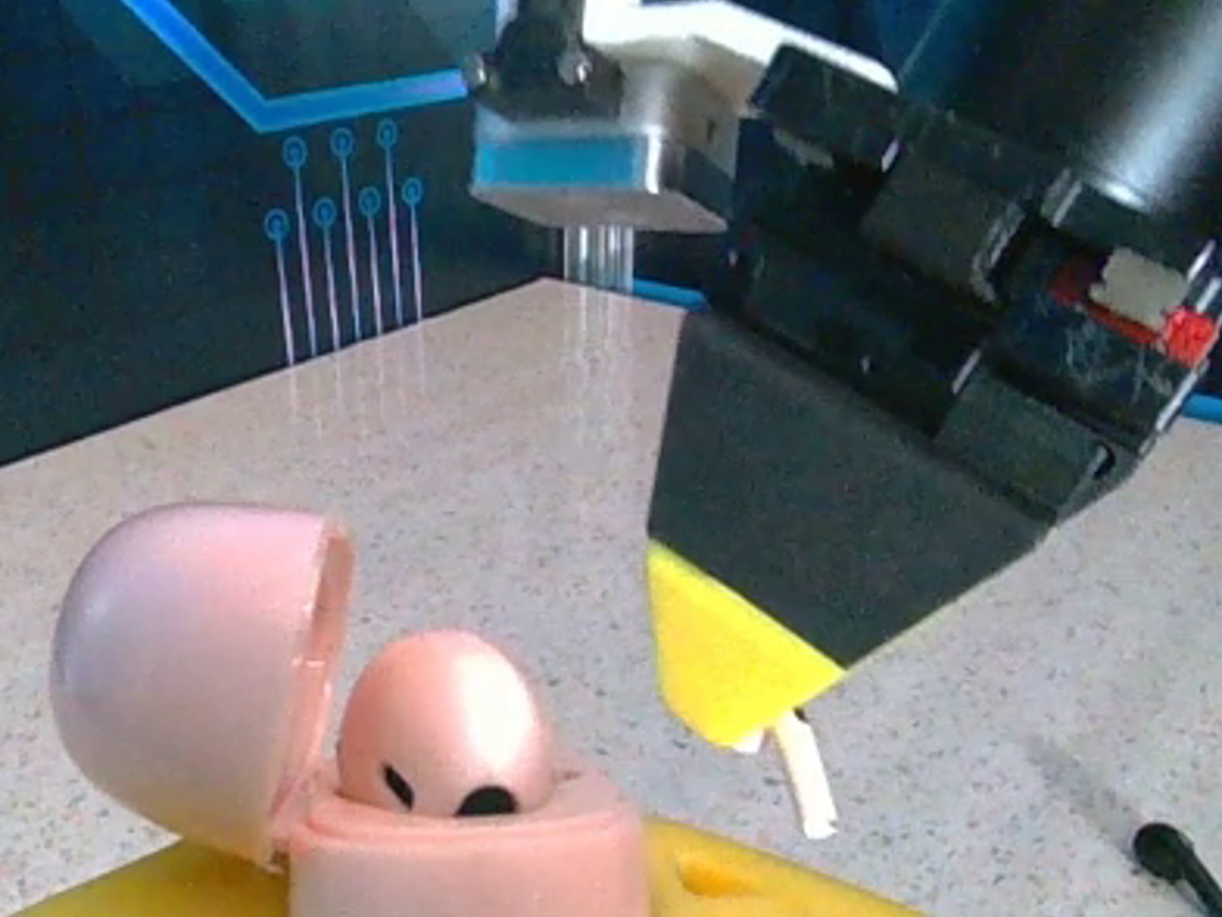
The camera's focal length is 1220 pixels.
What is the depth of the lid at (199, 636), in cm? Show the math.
Physical span ≈ 1.8 cm
Edges: (159, 825), (228, 505)
Span in the image = √((228 − 159)² + (825 − 505)²) = 327 px
Depth = focal length × physical span / span in the image = 1220 × 1.8 / 327 = 6.7 cm
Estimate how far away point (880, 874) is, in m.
0.334
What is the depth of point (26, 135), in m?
0.586
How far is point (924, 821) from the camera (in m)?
0.353
